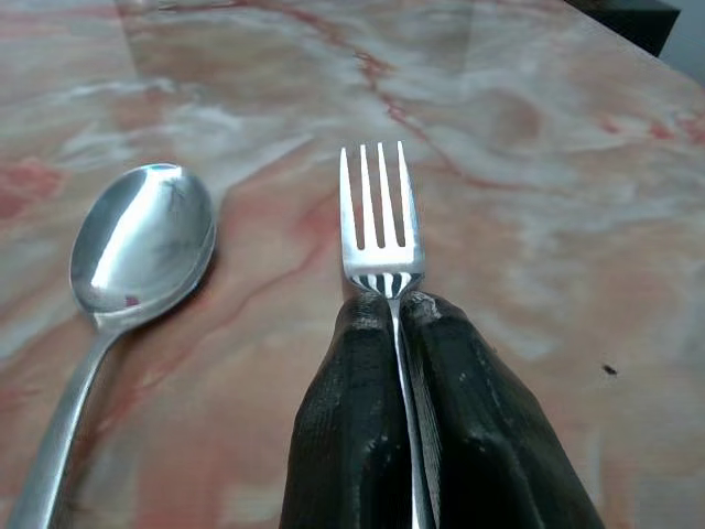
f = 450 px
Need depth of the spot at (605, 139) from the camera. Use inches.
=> 8.1 in.
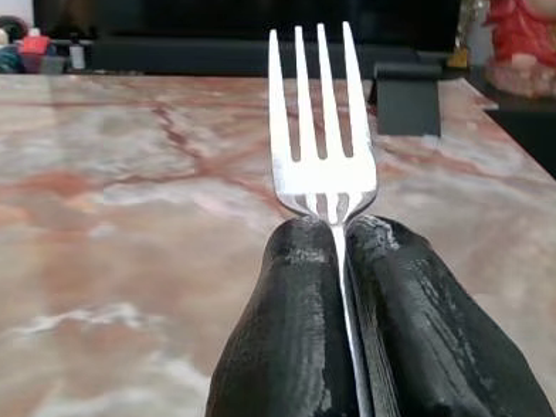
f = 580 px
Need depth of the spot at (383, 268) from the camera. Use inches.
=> 3.1 in.
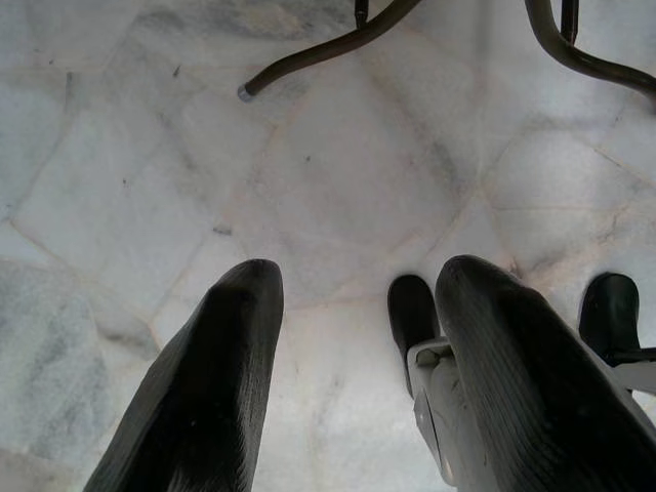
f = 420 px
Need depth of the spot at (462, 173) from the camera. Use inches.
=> 25.6 in.
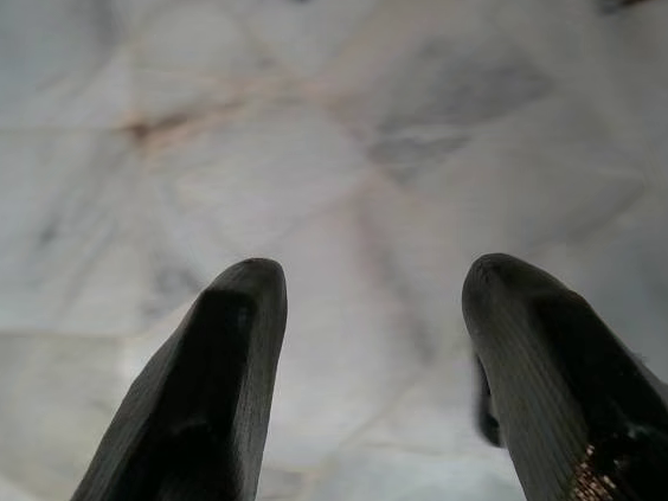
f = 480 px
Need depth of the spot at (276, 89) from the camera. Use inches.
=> 30.4 in.
